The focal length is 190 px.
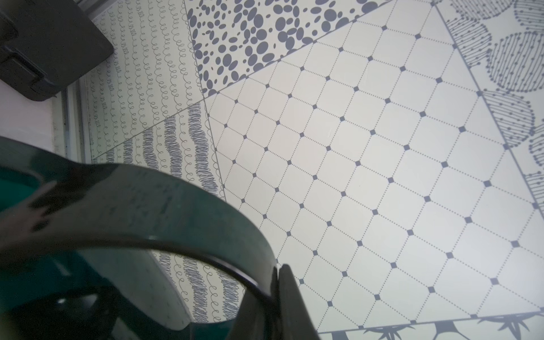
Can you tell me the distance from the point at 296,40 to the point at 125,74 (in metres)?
0.370

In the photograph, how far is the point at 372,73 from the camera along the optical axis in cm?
24.9

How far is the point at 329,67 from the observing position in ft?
0.879

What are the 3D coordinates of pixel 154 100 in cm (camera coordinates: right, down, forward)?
(-22.4, -12.0, 37.2)

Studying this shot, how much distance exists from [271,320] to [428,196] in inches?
9.27

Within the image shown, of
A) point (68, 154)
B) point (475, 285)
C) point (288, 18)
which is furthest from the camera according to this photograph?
point (68, 154)

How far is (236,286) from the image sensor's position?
282 millimetres

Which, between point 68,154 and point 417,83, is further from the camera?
point 68,154

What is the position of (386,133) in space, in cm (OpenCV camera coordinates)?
(14.6, -3.8, 23.7)

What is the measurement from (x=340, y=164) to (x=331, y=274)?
132 millimetres

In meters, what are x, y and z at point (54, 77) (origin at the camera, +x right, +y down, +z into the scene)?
(-0.343, -0.132, 0.303)

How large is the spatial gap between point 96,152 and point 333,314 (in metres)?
0.530

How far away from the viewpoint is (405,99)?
9.19 inches

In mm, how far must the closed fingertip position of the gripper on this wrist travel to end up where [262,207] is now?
186

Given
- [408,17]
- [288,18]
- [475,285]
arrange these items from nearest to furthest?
[475,285] < [408,17] < [288,18]

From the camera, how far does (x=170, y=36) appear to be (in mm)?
377

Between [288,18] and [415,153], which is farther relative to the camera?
[288,18]

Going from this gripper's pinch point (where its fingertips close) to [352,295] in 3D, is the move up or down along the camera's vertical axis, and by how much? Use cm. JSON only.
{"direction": "down", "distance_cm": 9.8}

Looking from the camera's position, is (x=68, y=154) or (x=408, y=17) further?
(x=68, y=154)

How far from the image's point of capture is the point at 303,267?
254 millimetres

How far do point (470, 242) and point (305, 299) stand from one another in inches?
7.63

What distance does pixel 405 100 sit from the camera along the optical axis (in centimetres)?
23.4

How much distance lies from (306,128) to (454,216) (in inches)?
7.54

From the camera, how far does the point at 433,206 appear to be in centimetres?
21.5

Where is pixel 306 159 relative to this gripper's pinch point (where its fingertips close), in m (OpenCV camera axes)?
(0.051, -0.060, 0.171)

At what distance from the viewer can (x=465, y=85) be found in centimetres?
21.5

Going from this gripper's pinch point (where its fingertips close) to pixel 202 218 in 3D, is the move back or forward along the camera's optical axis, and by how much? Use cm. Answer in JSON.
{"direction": "back", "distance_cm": 3.6}
